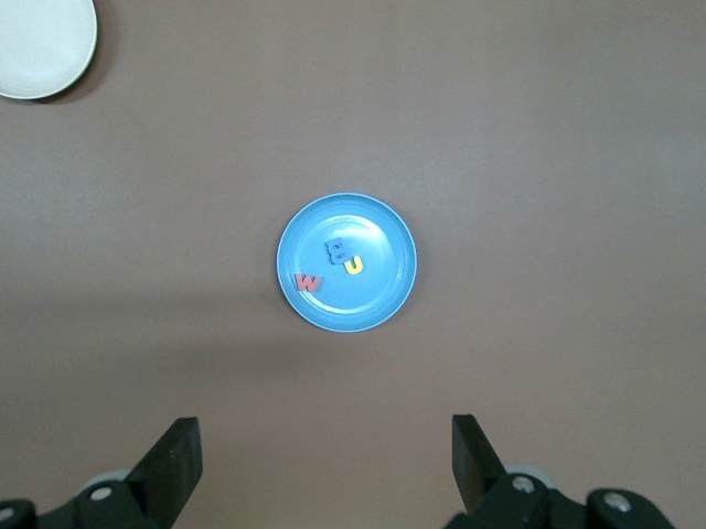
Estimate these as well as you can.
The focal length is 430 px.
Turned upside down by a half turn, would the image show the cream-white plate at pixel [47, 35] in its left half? no
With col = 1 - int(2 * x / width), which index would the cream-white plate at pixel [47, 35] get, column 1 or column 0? column 1
